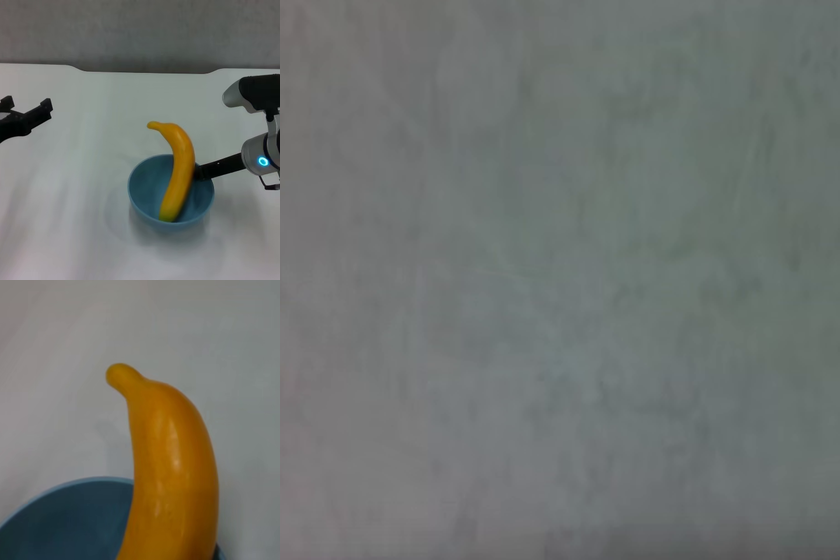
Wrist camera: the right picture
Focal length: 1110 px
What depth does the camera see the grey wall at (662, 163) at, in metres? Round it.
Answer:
The depth is 0.55m.
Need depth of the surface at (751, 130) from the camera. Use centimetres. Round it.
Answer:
About 55cm from the camera.
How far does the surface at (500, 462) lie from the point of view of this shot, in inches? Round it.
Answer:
23in from the camera.
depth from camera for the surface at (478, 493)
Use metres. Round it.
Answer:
Approximately 0.58m.
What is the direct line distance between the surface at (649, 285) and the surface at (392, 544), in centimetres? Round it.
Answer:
About 18cm.
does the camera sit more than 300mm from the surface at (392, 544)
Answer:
Yes
